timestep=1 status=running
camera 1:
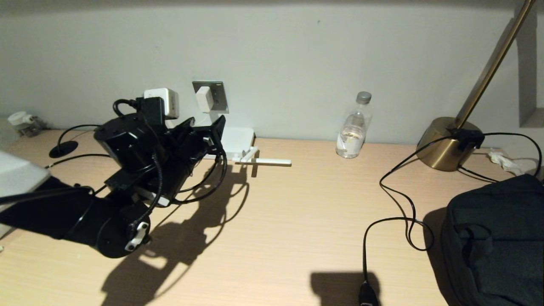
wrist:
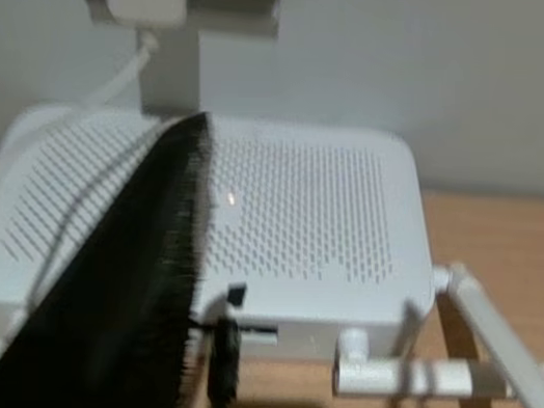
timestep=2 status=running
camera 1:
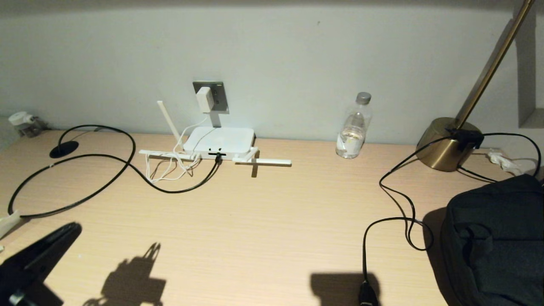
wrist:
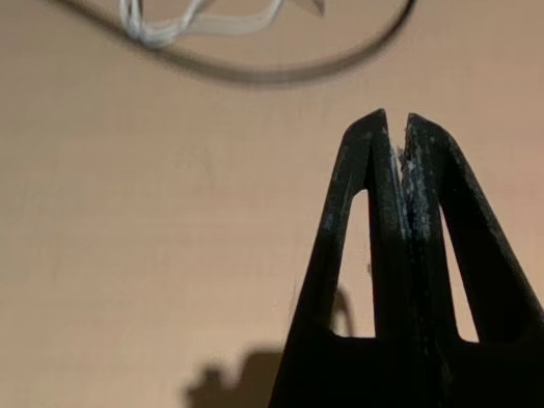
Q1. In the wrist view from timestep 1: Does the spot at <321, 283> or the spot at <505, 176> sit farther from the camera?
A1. spot at <505, 176>

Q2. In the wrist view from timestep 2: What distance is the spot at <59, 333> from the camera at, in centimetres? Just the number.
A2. 31.3

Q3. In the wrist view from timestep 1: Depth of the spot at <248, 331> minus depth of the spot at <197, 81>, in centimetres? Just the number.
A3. -4.9

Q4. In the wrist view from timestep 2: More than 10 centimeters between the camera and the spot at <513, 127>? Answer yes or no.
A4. Yes.

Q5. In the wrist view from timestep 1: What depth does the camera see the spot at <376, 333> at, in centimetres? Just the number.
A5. 28.5

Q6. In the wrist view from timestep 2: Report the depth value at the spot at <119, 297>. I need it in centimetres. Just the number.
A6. 32.0

